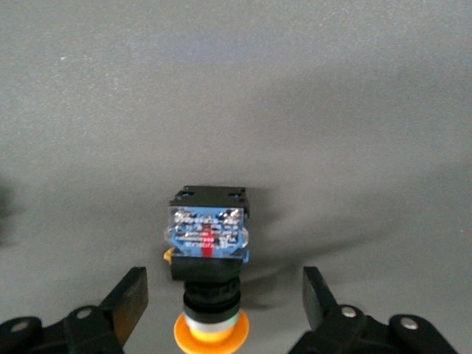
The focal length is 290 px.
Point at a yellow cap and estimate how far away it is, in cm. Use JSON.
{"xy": [192, 341], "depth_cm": 14.3}
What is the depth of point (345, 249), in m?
0.16
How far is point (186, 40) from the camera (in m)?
0.13
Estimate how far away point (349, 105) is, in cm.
13.5
